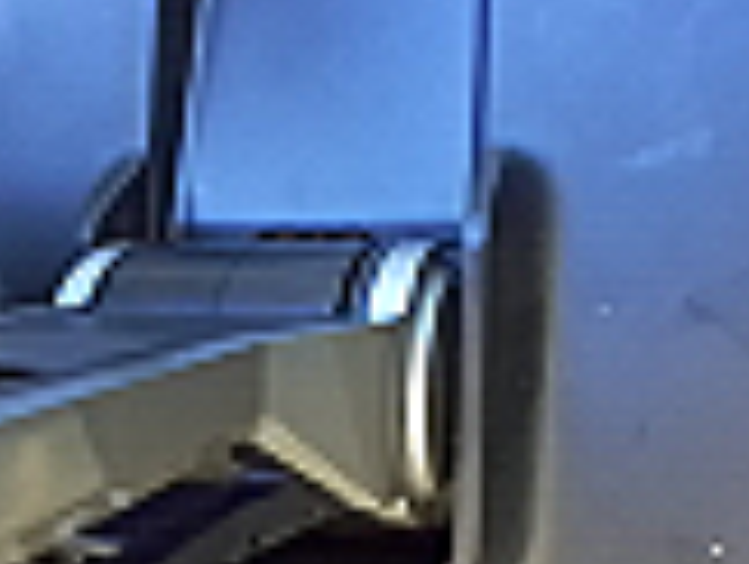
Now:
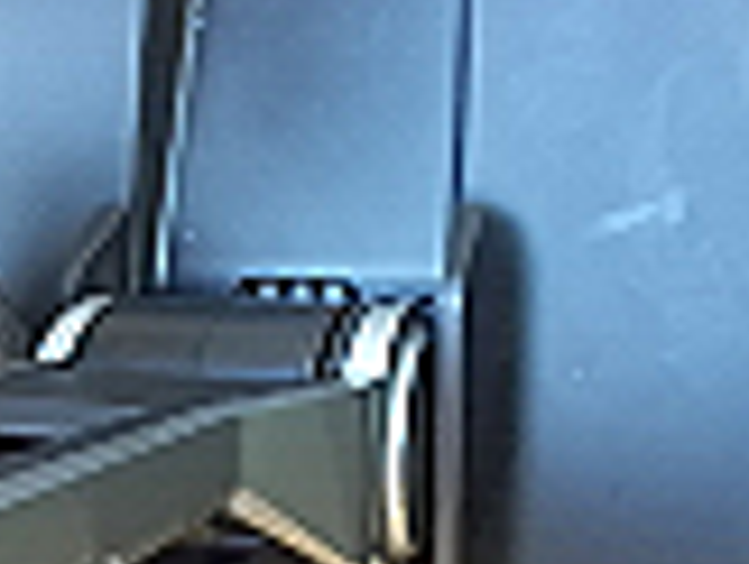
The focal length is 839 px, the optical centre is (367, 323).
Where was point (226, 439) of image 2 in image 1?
[249, 365]
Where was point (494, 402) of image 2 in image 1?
[515, 347]
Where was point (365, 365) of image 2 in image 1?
[384, 306]
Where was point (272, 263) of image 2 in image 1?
[291, 212]
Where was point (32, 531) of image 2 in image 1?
[59, 438]
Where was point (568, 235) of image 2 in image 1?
[590, 178]
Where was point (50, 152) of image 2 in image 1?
[65, 107]
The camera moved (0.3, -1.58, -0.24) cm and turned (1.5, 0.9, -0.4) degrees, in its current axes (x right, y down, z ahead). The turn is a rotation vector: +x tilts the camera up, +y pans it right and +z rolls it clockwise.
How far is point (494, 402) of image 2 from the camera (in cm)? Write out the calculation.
Match in image 1: (515, 347)
Lens distortion: small
Without the rotation = (515, 347) rotated by (-1.5, -0.9, 0.4) degrees = (501, 370)
Parallax in y = 370 − 402 = -32 px
Pixels from centre = 370 − 323 = 47 px
Depth = (focal length × move down − pixels from centre × move ahead) ÷ parallax = (839 × (-1.58) − 47 × (-0.24)) ÷ (-32) = (-1325.62 − (-11.28)) ÷ (-32) = -1314.34 ÷ (-32) = 41.1 cm
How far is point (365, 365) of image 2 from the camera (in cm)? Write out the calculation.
Match in image 1: (384, 306)
Lens distortion: small
Without the rotation = (384, 306) rotated by (-1.5, -0.9, 0.4) degrees = (371, 328)
Parallax in y = 328 − 365 = -37 px
Pixels from centre = 328 − 323 = 5 px
Depth = (focal length × move down − pixels from centre × move ahead) ÷ parallax = (839 × (-1.58) − 5 × (-0.24)) ÷ (-37) = (-1325.62 − (-1.2)) ÷ (-37) = -1324.42 ÷ (-37) = 35.8 cm
